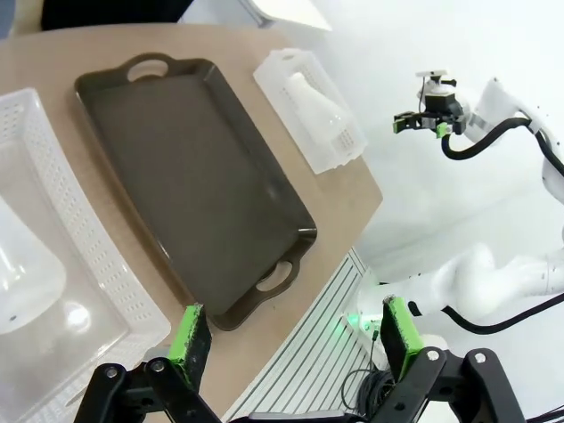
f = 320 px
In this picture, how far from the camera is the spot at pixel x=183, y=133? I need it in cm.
47.1 cm

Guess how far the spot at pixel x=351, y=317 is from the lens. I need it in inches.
33.5 in

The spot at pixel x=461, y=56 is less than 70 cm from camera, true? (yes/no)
No

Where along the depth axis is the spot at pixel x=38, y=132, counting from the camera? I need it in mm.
256 mm

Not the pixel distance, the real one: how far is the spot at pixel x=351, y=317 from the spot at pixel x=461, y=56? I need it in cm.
119.7 cm

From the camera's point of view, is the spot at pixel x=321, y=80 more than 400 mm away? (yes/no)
Yes

